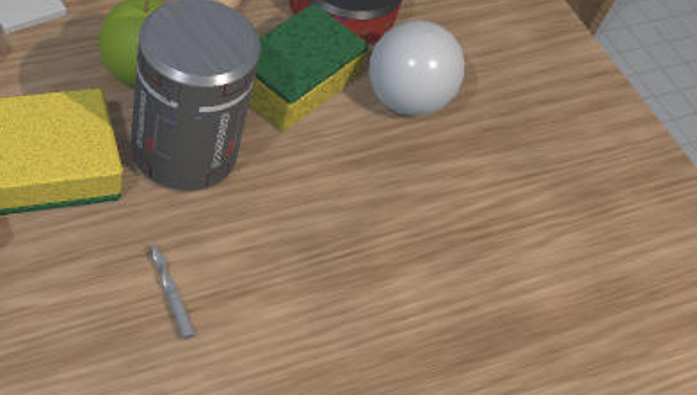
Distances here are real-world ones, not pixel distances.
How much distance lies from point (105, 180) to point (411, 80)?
22.2 centimetres

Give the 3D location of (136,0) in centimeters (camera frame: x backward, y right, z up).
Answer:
(-68.5, -14.6, 13.6)

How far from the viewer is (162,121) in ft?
2.012

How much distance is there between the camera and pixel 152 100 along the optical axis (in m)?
0.606

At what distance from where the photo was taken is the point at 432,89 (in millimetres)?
711

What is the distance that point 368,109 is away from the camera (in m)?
0.750

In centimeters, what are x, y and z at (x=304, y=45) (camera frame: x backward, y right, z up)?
(-72.4, -3.2, 10.8)

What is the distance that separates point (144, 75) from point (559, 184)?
1.031ft

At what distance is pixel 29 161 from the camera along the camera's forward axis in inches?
24.21

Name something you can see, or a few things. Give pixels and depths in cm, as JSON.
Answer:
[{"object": "tile", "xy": [22, 0], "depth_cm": 73.2}]

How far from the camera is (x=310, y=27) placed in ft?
2.416

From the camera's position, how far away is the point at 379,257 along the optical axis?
0.671 meters

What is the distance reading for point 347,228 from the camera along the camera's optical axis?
2.229 feet
